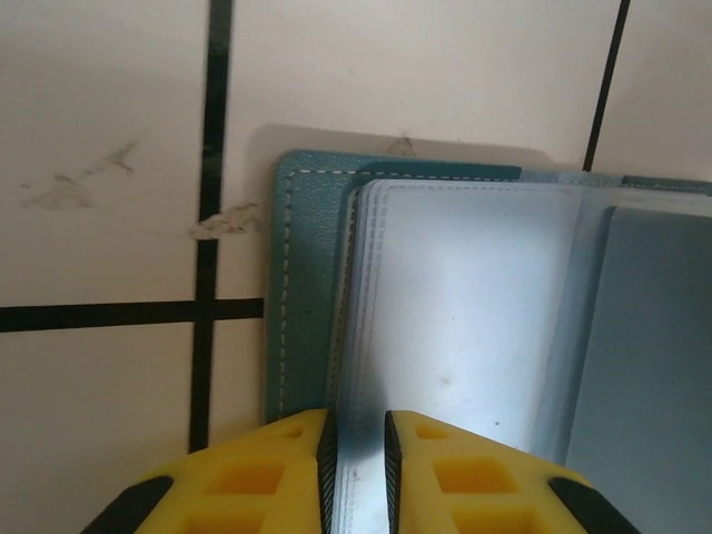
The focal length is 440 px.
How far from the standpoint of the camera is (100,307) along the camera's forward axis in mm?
70

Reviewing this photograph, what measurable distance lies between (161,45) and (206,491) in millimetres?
66

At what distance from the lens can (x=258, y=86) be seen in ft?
0.24

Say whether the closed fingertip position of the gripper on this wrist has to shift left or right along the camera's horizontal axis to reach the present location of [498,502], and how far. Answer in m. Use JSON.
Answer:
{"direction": "right", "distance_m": 0.018}

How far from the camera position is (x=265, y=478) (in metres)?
0.07

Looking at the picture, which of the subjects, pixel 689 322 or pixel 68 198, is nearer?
pixel 68 198

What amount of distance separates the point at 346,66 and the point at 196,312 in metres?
0.05

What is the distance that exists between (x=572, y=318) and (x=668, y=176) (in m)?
0.06

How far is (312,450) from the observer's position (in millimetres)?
72

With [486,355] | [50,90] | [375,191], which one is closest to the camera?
[50,90]

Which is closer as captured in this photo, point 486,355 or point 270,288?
point 270,288

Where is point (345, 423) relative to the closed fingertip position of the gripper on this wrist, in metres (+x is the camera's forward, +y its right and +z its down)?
(-0.002, -0.003, -0.002)

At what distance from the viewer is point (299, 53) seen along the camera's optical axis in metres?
0.07

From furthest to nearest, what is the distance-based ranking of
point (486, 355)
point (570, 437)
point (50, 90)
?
point (570, 437) > point (486, 355) > point (50, 90)

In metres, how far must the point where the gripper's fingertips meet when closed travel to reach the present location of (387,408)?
0.007

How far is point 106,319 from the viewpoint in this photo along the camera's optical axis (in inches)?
2.80

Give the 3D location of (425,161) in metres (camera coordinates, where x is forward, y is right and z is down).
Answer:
(0.091, 0.015, -0.022)

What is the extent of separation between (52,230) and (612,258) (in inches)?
4.91

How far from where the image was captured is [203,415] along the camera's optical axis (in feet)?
0.28

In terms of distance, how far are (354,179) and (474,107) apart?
0.116 ft

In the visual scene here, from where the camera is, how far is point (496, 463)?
0.227 feet

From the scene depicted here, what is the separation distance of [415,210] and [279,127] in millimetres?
30

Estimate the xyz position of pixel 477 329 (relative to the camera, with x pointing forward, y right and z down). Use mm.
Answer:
(104, 29, 14)

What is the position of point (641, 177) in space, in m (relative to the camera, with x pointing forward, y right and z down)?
(0.132, 0.087, -0.028)

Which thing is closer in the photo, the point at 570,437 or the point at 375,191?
the point at 375,191

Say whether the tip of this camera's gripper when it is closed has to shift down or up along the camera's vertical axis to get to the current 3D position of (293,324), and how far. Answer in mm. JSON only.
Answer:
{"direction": "up", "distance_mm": 24}

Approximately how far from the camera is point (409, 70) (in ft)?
0.28
